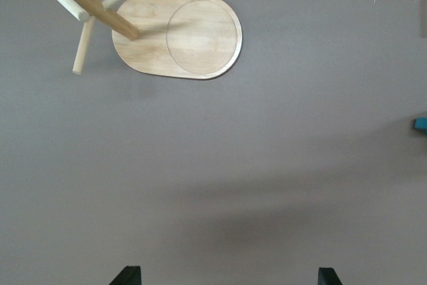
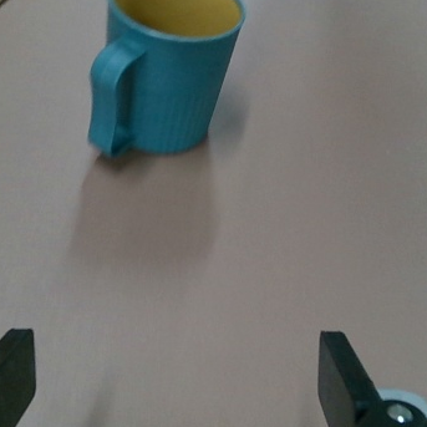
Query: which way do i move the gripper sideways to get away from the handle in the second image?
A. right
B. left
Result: A
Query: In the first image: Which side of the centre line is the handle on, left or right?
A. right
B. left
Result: A
